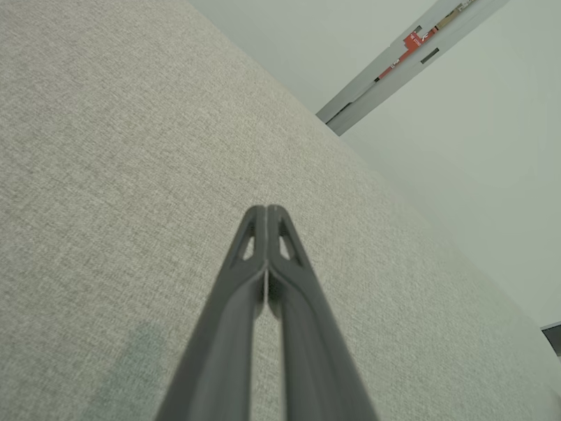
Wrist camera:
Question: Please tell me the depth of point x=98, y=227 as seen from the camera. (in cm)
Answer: Roughly 15.2 centimeters.

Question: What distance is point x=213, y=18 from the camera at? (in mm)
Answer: Around 600 millimeters.

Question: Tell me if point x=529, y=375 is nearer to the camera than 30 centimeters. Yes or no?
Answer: No.

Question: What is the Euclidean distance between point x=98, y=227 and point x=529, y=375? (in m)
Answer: 0.504 meters or so.

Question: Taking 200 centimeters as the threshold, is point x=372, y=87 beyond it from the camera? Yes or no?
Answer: No.

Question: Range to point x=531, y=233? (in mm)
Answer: Depth: 859 millimeters.

